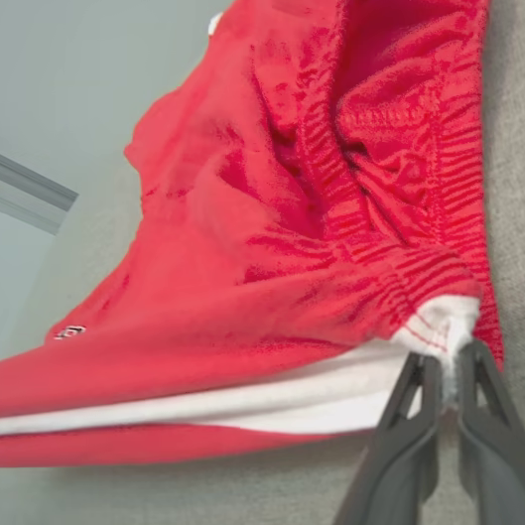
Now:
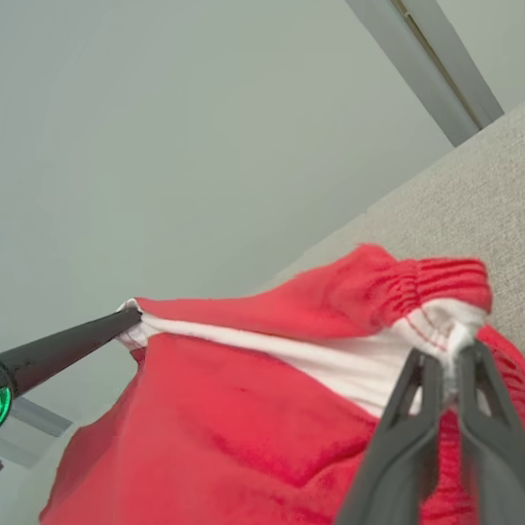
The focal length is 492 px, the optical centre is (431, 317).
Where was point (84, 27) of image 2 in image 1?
out of view
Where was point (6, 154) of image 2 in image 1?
out of view
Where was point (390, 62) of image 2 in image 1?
out of view
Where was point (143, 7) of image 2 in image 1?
out of view
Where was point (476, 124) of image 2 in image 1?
out of view
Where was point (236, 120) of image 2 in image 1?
out of view
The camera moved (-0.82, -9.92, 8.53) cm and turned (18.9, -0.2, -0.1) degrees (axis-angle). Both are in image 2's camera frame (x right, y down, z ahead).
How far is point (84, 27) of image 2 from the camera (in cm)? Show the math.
Match in image 1: out of view, so can't triangulate
Estimated depth: about 51.5 cm
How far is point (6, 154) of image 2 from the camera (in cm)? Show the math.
Match in image 1: out of view, so can't triangulate
Estimated depth: about 61.0 cm
